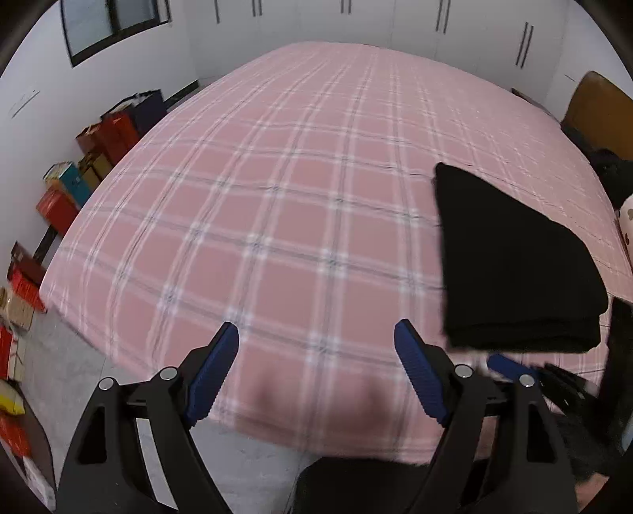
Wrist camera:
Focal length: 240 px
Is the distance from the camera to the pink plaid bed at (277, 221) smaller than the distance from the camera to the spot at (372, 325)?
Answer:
no
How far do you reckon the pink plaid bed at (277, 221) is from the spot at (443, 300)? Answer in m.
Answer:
0.212 m
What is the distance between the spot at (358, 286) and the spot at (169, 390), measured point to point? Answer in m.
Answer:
0.205 m
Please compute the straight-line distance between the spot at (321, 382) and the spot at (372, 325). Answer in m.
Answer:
0.072 m
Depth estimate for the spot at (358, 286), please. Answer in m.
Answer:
0.245 m
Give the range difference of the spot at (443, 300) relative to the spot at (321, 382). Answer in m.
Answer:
0.037 m
